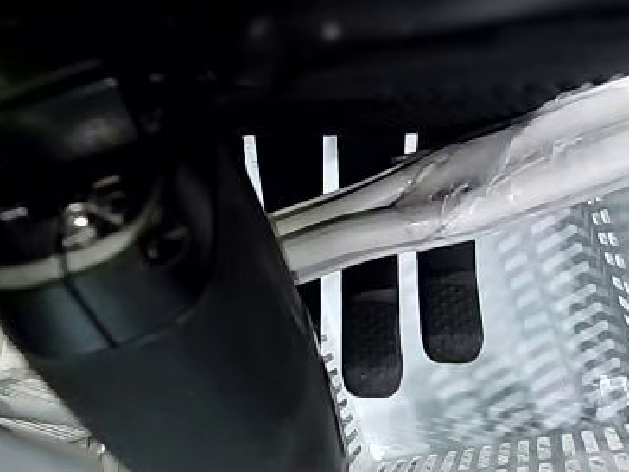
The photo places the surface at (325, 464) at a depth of 92 mm.
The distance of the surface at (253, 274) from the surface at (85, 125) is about 24 mm.
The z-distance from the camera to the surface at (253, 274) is 66 mm.
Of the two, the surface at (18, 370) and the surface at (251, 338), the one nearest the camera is the surface at (251, 338).
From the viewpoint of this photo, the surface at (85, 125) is 56 mm away.
